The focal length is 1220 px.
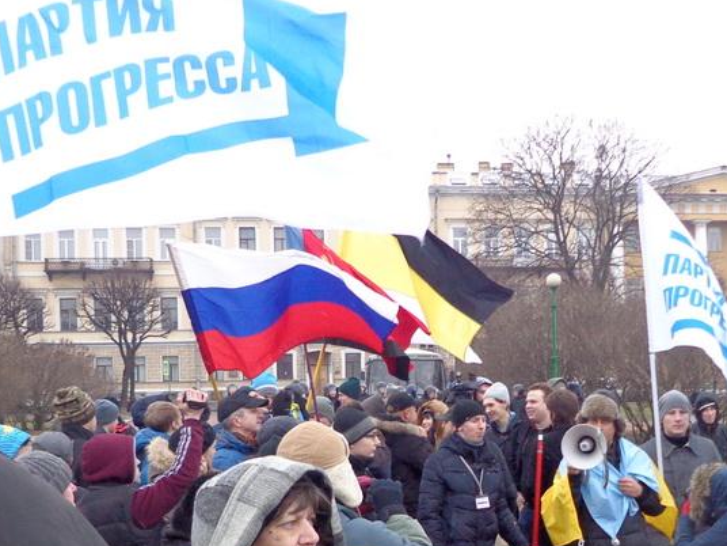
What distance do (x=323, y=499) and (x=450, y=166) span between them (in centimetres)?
7438

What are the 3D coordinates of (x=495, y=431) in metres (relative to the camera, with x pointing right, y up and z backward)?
(1.09, -1.30, -9.94)

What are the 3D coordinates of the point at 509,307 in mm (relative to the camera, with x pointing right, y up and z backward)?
(3571, -840, -29809)

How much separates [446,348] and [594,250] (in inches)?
1388

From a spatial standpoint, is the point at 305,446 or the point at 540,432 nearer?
the point at 305,446

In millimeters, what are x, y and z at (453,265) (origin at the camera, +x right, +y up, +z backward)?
(707, 56, -9569)

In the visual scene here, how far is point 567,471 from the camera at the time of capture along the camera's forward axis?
6.91m

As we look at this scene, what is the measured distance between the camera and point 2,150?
4.10 m

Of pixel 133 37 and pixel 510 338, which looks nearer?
pixel 133 37

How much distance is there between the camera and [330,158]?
5.04 metres

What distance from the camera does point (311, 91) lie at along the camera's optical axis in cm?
504

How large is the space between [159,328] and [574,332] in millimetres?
41275

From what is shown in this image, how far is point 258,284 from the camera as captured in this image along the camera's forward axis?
8.24 metres

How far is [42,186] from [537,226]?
143 ft

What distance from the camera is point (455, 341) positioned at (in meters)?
9.36

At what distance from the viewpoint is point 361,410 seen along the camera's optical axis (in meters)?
7.30

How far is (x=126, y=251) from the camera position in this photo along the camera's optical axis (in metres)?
75.6

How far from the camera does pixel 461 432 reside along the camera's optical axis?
23.3ft

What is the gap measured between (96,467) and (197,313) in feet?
7.76

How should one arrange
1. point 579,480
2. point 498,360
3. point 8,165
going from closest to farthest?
point 8,165, point 579,480, point 498,360

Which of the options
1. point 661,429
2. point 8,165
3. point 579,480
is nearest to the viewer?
point 8,165

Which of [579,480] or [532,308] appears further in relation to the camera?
[532,308]

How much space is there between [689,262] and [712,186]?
233ft
